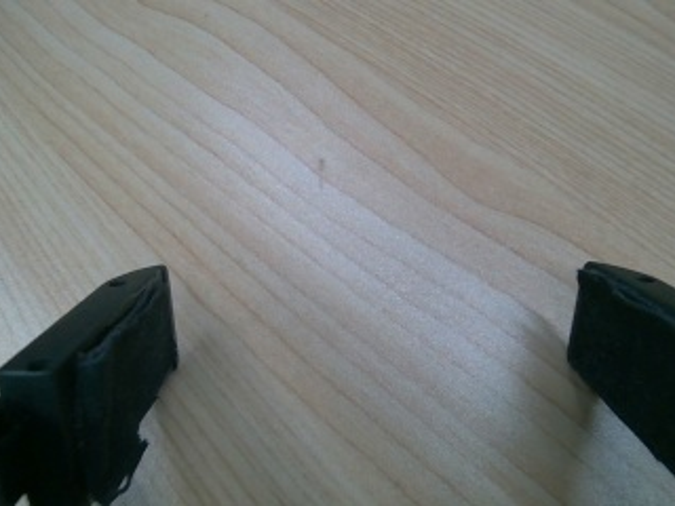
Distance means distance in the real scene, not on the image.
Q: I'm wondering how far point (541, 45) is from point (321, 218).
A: Point (321, 218) and point (541, 45) sit about 9.8 centimetres from each other.
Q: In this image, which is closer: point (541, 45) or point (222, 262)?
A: Comparing point (541, 45) and point (222, 262), the smaller distance from the camera belongs to point (222, 262).
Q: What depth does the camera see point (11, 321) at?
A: From where the picture was taken, point (11, 321) is about 10.3 centimetres away.
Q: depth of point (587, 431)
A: Relative to the camera, point (587, 431) sits at a depth of 9.5 centimetres.
